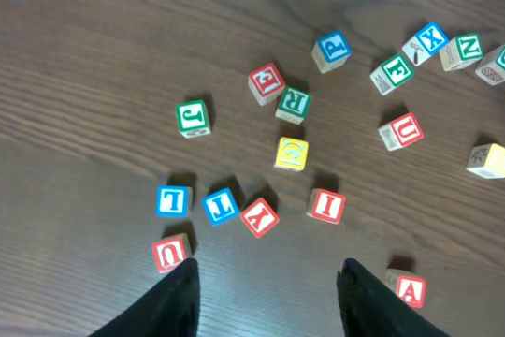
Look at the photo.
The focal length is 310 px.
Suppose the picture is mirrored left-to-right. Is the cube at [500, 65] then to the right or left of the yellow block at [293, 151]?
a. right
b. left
b.
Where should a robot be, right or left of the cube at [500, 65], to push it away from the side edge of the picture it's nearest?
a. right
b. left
a.
